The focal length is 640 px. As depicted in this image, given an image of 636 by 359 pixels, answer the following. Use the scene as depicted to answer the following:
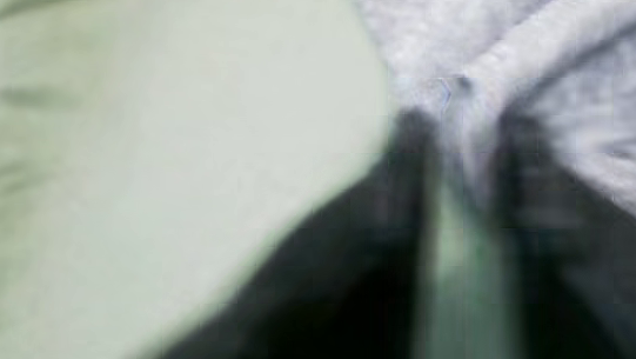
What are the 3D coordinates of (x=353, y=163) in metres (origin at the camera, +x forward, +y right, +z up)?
(0.172, 0.010, 0.004)

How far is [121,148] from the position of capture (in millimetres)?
192

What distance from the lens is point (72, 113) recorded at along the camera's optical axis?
0.648 ft

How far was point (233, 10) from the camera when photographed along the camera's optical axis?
18.8cm

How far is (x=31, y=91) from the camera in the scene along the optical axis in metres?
0.20

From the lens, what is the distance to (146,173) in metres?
0.19

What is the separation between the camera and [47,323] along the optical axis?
0.19m

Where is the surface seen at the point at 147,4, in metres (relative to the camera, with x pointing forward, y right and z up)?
(0.196, -0.045, 0.048)

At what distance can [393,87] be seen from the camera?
16.9cm

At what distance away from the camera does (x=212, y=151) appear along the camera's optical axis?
185 millimetres

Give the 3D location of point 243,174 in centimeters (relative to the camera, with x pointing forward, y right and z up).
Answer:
(18.1, -1.8, 0.1)

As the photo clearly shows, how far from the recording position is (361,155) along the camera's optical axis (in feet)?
0.56
